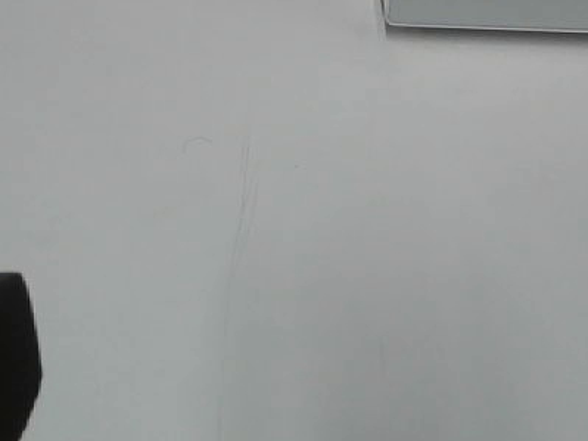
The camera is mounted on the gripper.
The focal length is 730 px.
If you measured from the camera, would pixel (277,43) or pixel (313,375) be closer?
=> The nearer one is pixel (313,375).
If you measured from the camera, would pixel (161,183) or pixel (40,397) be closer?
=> The nearer one is pixel (40,397).
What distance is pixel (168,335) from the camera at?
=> The camera is 40.2 centimetres from pixel (168,335).
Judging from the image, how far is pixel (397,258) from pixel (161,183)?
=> 15.4 centimetres
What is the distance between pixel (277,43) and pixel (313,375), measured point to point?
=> About 25.7 centimetres apart.
